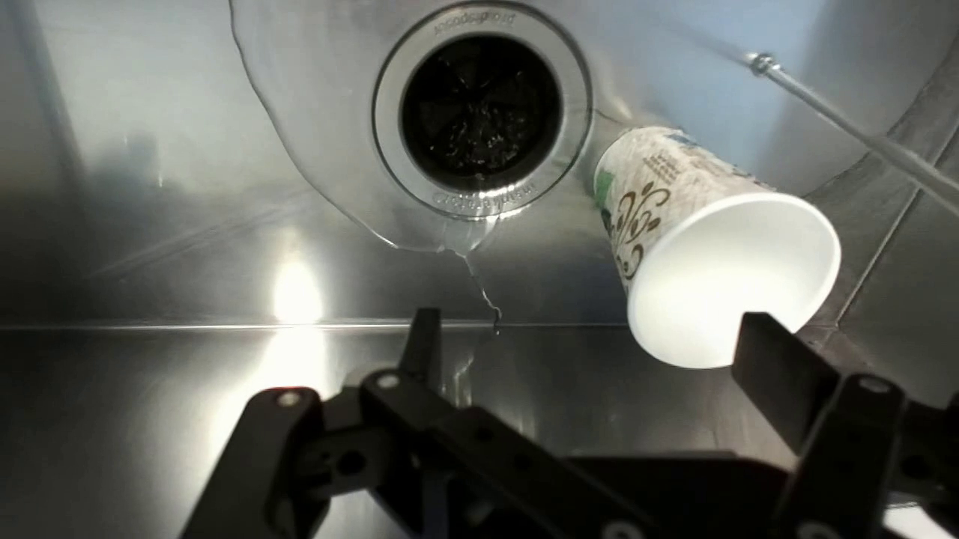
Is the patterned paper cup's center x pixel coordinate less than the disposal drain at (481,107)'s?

no

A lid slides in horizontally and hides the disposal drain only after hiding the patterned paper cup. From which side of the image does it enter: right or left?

right

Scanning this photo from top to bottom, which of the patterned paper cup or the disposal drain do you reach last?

the patterned paper cup

